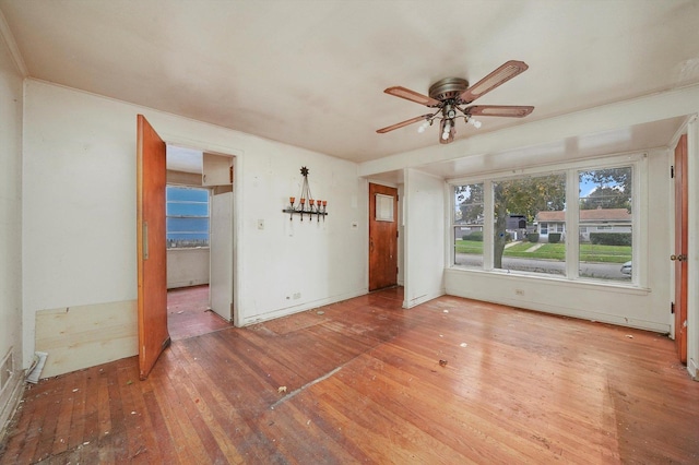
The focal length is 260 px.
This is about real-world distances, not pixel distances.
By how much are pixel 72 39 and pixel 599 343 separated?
5.40 meters

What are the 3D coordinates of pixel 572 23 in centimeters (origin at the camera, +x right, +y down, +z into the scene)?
(135, -126, 158)

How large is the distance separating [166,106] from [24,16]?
115 centimetres

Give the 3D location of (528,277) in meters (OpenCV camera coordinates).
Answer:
(2.84, 0.72, 4.18)

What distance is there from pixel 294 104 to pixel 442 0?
1.60 m

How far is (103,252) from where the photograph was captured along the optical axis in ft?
8.26

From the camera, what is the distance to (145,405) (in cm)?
192

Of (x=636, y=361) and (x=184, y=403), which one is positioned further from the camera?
(x=636, y=361)

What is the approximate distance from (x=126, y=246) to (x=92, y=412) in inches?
56.4

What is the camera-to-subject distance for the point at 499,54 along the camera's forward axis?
6.06 feet

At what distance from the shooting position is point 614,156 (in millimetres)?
3512

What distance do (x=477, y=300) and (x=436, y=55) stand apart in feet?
13.4

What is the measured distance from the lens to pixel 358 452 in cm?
150

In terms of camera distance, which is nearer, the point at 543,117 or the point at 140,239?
the point at 140,239

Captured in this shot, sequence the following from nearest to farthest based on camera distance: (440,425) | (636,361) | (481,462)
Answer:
(481,462) → (440,425) → (636,361)

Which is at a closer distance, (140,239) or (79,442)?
(79,442)

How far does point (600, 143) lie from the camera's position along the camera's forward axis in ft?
10.1

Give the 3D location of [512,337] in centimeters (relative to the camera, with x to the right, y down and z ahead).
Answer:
(193, 124, 310)

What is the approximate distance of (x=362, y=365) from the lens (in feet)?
8.11

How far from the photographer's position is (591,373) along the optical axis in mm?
2318

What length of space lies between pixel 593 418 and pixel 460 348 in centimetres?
115

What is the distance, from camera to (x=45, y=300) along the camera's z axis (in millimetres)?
2266

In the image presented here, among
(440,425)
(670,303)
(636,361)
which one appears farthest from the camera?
(670,303)
